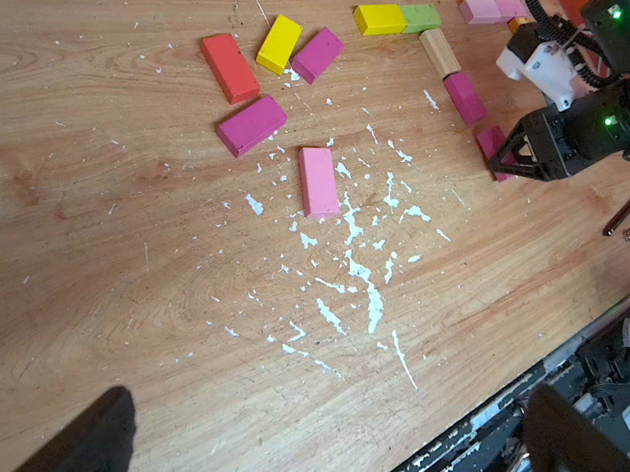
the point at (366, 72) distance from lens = 42.2 centimetres.
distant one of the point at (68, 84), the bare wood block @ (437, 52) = The bare wood block @ (437, 52).
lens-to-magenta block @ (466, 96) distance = 45.4 centimetres.
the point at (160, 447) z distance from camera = 28.3 centimetres.
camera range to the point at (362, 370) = 34.5 centimetres.
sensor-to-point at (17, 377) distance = 26.3 centimetres.
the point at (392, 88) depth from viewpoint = 42.9 centimetres.
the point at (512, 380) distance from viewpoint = 39.6 centimetres.
